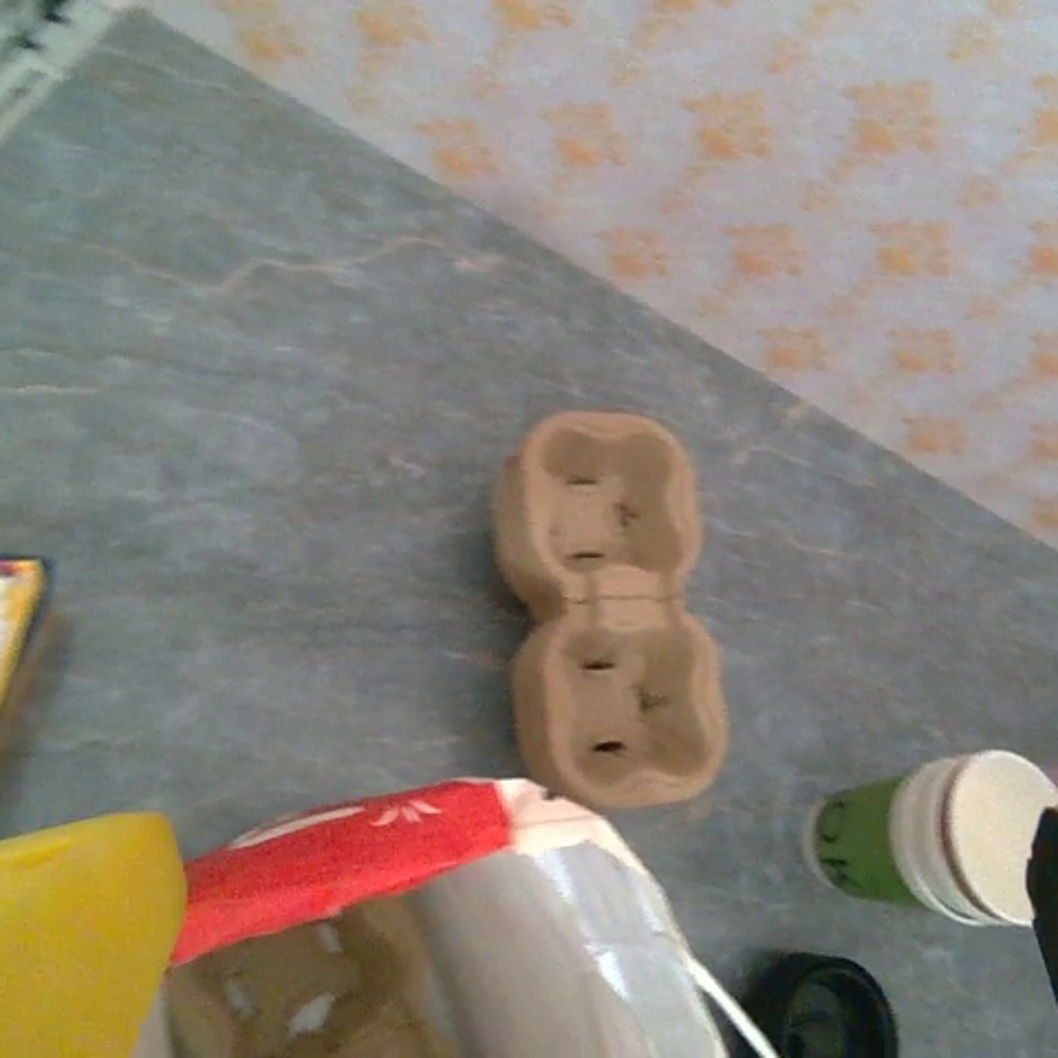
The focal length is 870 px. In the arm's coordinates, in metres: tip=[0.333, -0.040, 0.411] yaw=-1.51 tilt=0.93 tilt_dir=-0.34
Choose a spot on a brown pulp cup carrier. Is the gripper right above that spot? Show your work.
Brown pulp cup carrier: at (616, 673)
Where the gripper would land: (326, 868)
Gap right in the image ≈ 0.188 m
Gap up in the image ≈ 0.108 m
Image right, in the arm's axes = (cos(yaw), sin(yaw)) = (cos(-1.51), sin(-1.51)) = (0.061, -0.998)
Image up, in the arm's axes = (-sin(yaw), cos(yaw)) = (0.998, 0.061)
Move = gap right · image right + gap up · image up = 0.188 · (0.061, -0.998) + 0.108 · (0.998, 0.061) = (0.119, -0.181) m
Target = tip + move = (0.333, -0.040) + (0.119, -0.181) = (0.452, -0.221) m
Distance to move = √(0.119² + (-0.181)²) = 0.217 m
Lined up (within 0.02 m)? 0.217 ≥ 0.02, so no
